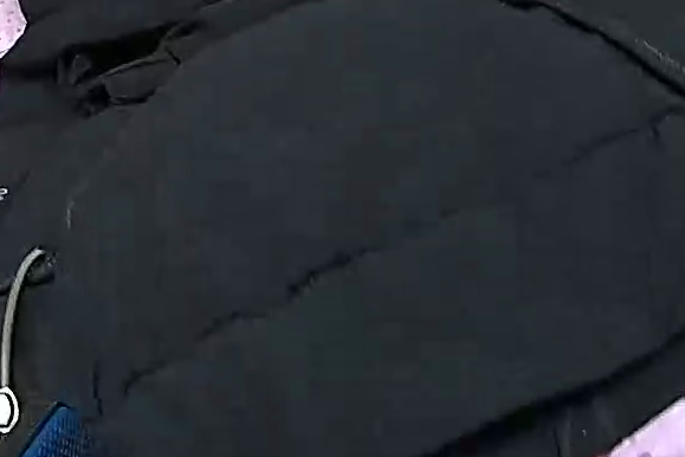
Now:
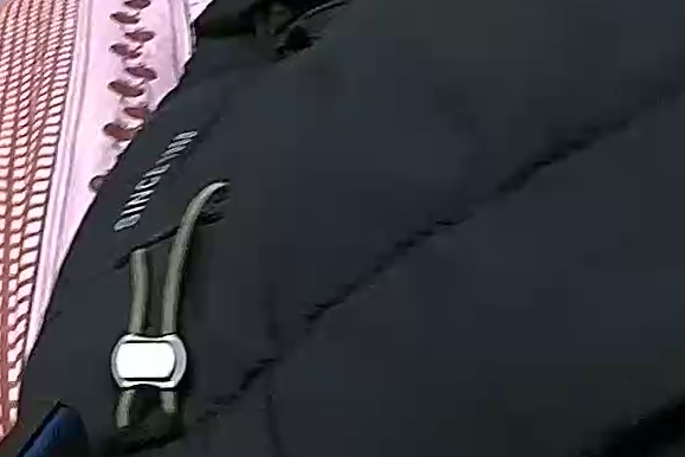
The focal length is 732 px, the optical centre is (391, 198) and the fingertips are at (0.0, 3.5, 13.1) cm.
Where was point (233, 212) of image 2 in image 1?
[55, 279]
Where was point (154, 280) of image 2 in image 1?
out of view
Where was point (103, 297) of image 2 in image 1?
out of view
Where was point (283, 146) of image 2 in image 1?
[101, 219]
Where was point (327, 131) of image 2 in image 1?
[141, 211]
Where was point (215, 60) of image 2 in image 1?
[18, 107]
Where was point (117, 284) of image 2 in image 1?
out of view
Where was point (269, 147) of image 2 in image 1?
[87, 222]
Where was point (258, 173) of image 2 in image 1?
[78, 246]
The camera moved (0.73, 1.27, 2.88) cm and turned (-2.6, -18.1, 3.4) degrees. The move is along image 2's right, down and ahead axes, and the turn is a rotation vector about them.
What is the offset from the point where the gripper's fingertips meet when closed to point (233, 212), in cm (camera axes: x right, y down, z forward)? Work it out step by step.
In image 1: (55, 279)
Lens distortion: too large to triangulate
Depth ≈ 14.1 cm
Right of the camera = (x − centre x) × depth / focal length = (233 − 391) × 14.1 / 732 = -3.0 cm
Down from the camera = (y − centre y) × depth / focal length = (212 − 198) × 14.1 / 732 = 0.3 cm
From the fingertips = (right, down, depth) − fingertips = (-3.0, 0.3, 14.1) − (0.0, 3.5, 13.1) = (-3.0, -3.2, 1.0) cm
Between the fingers? no
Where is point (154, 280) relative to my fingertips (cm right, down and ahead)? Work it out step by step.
In image 1: out of view, so can't triangulate
Depth ≈ 13.8 cm
Right of the camera ≈ -4.7 cm
Down from the camera ≈ 1.6 cm
From the fingertips = (right, down, depth) − fingertips = (-4.7, 1.6, 13.8) − (0.0, 3.5, 13.1) = (-4.7, -1.9, 0.7) cm
Between the fingers? maybe
